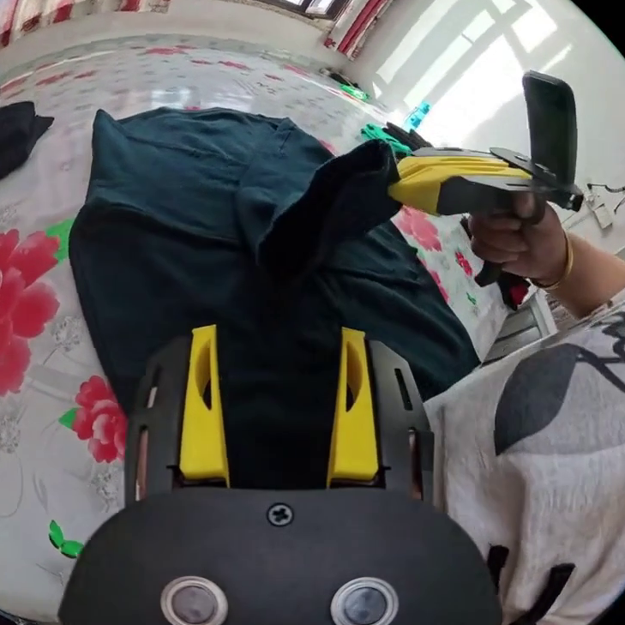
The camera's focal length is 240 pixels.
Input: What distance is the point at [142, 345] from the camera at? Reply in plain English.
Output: 6.6 inches, roughly.
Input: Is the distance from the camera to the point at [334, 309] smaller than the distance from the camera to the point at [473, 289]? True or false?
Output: True.
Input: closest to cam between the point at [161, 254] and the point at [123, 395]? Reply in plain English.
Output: The point at [123, 395] is closer.
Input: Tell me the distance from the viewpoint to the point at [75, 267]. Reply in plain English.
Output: Estimated at 6.1 inches.
